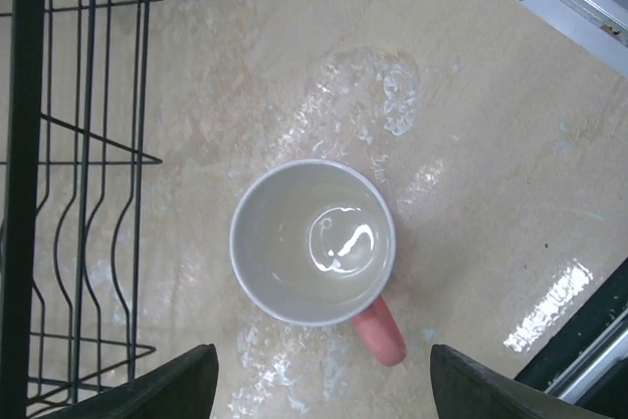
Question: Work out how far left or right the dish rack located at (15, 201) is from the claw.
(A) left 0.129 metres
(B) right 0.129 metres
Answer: (A)

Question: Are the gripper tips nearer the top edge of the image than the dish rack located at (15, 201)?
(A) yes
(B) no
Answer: (B)

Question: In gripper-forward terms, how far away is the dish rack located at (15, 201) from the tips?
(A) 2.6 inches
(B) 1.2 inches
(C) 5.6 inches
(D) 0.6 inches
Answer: (A)

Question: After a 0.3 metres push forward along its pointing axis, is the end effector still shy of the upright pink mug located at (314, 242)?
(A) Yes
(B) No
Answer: (B)

